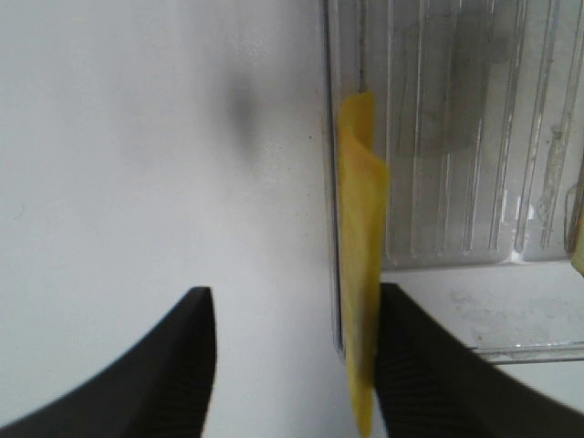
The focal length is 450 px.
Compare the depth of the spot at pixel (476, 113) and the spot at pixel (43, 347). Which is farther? the spot at pixel (43, 347)
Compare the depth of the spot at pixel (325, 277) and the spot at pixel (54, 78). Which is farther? the spot at pixel (325, 277)
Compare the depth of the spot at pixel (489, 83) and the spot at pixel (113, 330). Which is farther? the spot at pixel (113, 330)
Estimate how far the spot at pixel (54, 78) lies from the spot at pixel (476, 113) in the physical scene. around 16 centimetres
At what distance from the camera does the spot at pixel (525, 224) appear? around 19 centimetres
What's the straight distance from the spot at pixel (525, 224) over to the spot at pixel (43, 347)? around 23 centimetres
